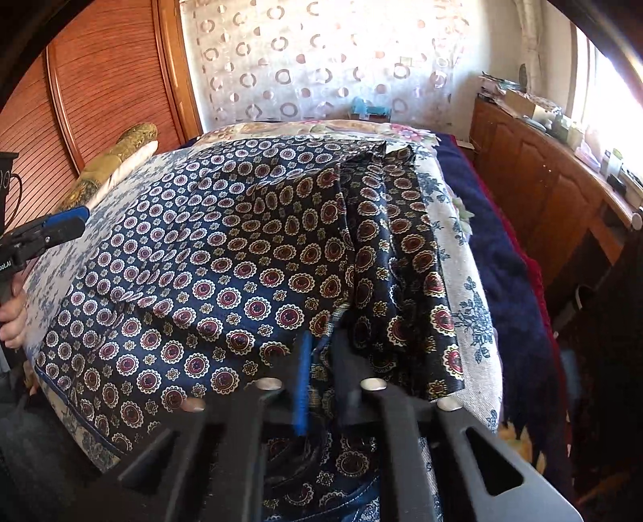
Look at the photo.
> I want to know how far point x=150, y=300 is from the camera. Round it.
6 in.
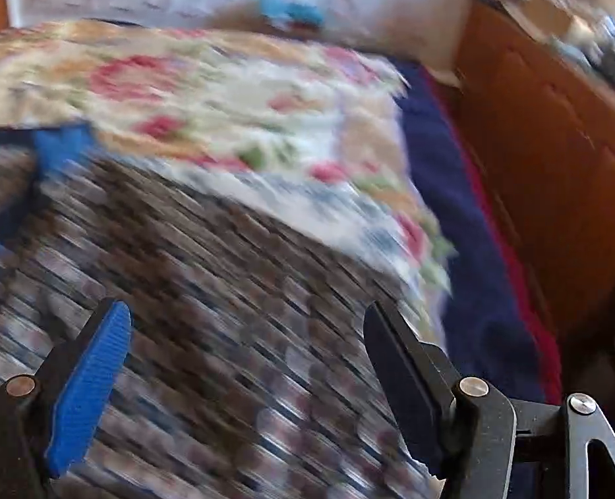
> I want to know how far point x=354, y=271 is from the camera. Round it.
9 in.
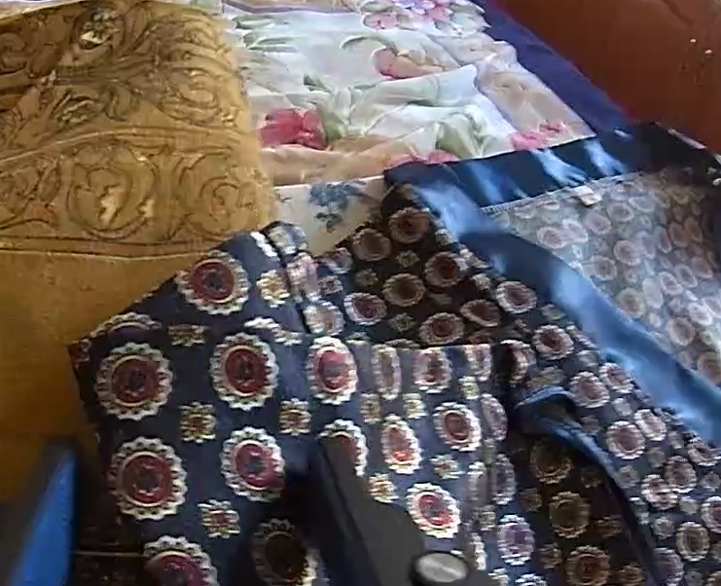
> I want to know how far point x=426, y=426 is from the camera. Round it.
7 in.
